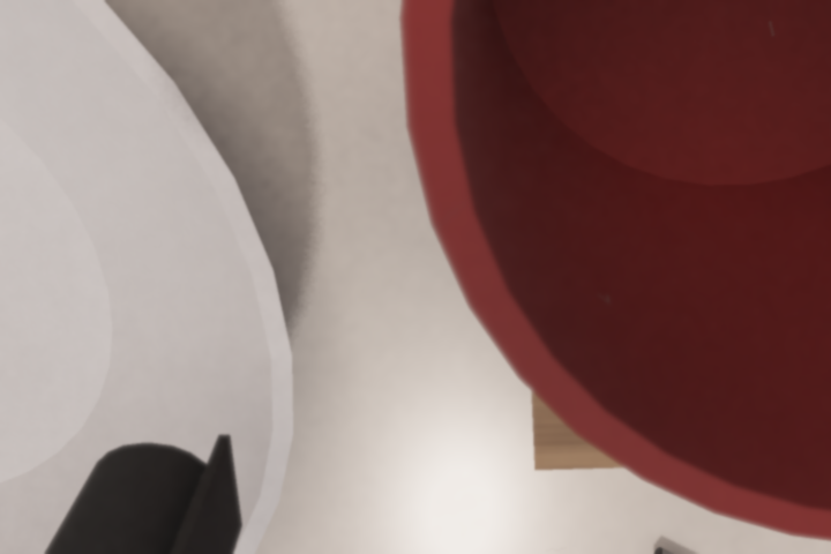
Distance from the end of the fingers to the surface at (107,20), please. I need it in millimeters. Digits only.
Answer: 78
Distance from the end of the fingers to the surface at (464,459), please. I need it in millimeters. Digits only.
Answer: 70
